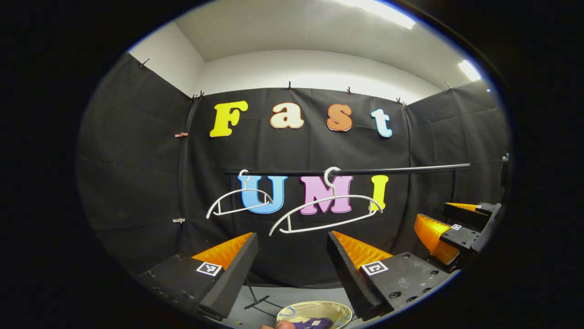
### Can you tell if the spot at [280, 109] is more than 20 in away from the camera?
yes

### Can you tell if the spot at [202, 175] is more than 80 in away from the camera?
no

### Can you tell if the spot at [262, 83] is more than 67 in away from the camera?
no

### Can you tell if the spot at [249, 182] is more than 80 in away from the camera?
no

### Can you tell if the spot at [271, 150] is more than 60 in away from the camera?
no

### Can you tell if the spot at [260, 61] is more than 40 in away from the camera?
yes

